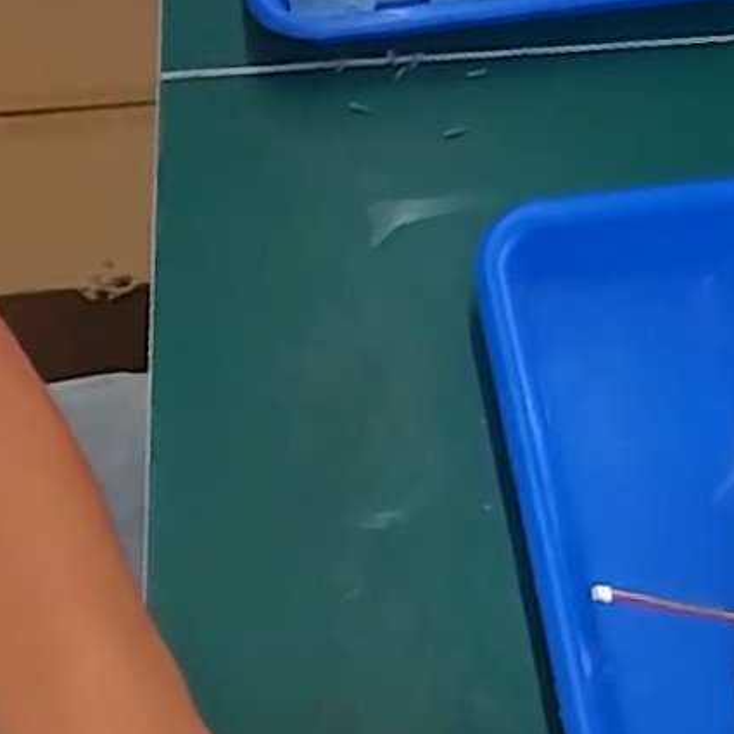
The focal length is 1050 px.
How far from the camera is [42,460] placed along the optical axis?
1.111 feet

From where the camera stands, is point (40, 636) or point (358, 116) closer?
point (40, 636)

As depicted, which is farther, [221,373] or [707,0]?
[707,0]

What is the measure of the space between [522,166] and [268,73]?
125mm

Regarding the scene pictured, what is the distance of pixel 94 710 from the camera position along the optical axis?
299 mm

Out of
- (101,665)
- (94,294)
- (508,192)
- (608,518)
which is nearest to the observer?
(101,665)

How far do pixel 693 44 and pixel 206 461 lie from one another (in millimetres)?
291

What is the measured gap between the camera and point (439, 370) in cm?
39.4

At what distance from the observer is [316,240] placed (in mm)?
429

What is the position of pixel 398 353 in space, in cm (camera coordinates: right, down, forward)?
(1.2, -0.6, 40.1)

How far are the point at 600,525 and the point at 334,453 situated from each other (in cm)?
9.9

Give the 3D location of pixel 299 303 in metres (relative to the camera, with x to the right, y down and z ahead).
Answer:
(-0.027, -0.026, 0.422)

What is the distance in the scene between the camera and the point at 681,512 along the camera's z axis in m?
0.39

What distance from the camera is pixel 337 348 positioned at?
0.41m

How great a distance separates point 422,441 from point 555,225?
0.319ft

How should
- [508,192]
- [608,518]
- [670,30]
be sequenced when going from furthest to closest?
1. [670,30]
2. [508,192]
3. [608,518]

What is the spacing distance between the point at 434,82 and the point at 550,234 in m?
0.11

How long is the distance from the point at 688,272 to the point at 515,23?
0.14 m

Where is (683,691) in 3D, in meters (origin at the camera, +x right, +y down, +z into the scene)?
(0.103, 0.105, 0.339)

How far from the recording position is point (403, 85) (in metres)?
0.46

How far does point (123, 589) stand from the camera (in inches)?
13.07

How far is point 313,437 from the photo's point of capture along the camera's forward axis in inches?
15.21

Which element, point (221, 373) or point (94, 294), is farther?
point (94, 294)
